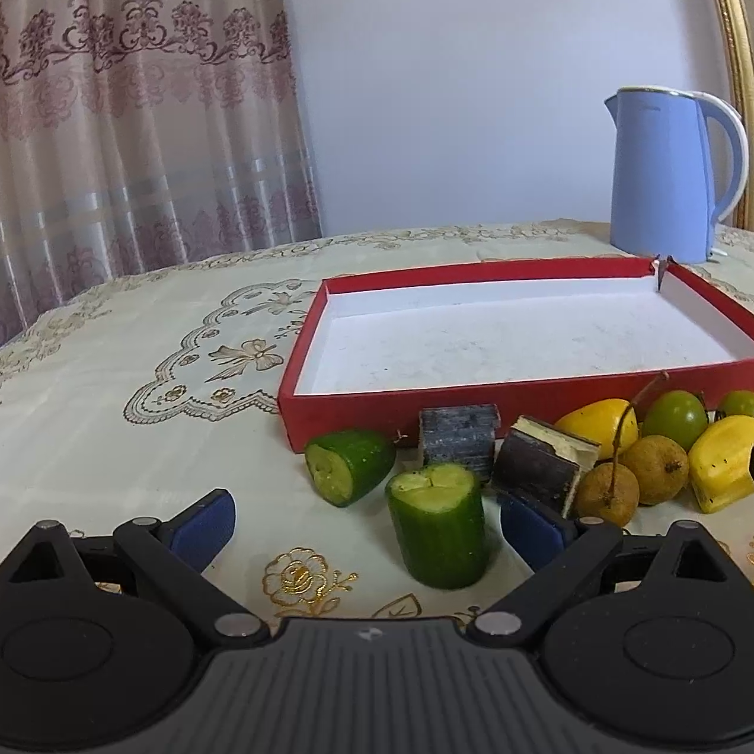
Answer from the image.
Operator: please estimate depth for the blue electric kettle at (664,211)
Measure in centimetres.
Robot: 43.4 cm
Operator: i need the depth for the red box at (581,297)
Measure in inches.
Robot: 13.9 in
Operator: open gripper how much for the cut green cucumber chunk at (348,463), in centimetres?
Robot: 3.8 cm
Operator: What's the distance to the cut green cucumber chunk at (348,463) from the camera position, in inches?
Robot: 6.8 in
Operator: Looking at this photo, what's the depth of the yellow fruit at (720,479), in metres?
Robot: 0.134 m
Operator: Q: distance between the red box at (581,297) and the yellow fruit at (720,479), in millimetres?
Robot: 252 mm
